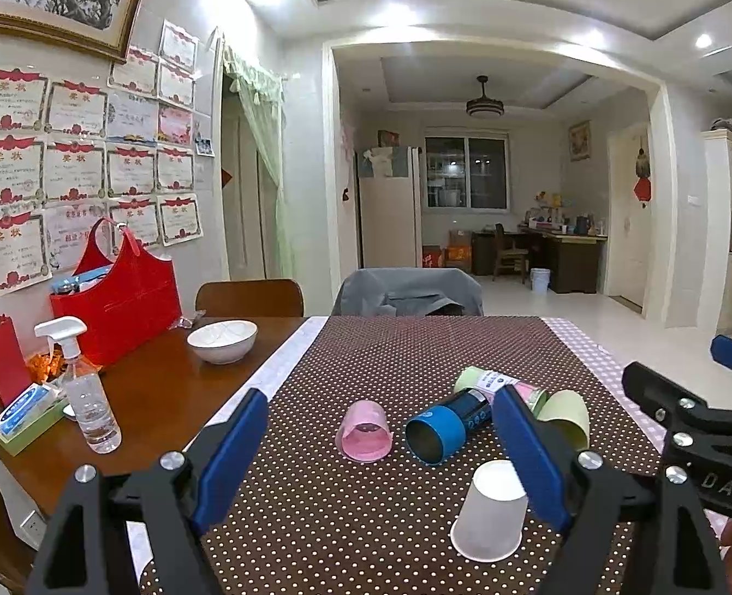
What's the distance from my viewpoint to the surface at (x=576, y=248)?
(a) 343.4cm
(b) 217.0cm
a
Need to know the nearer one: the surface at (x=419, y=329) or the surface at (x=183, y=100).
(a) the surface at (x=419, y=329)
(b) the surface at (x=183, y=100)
a
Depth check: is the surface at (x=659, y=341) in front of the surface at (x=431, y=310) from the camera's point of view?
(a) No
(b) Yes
a
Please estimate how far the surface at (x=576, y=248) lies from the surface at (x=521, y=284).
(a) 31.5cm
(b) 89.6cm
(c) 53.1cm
b
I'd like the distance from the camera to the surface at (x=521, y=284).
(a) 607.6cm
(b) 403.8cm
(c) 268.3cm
b
